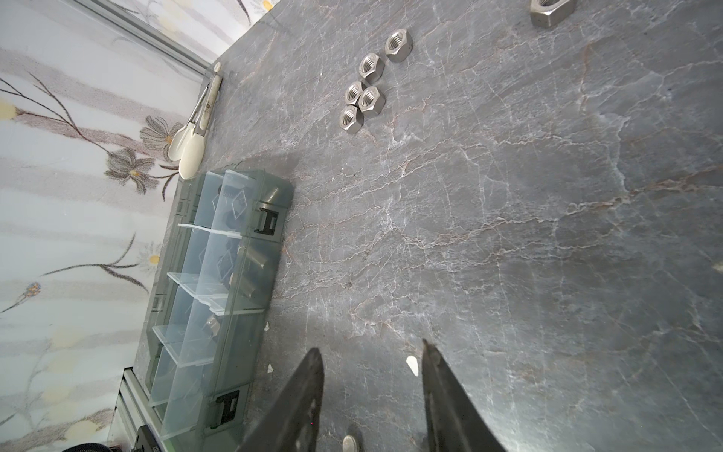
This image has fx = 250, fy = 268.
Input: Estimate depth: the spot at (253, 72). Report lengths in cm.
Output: 47.3cm
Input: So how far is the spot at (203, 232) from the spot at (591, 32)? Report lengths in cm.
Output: 43.2cm
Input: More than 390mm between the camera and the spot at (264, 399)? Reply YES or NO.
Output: NO
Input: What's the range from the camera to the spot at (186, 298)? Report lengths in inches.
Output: 13.5in
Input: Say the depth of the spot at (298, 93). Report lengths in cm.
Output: 35.8cm
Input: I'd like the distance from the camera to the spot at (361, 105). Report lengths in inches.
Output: 10.0in
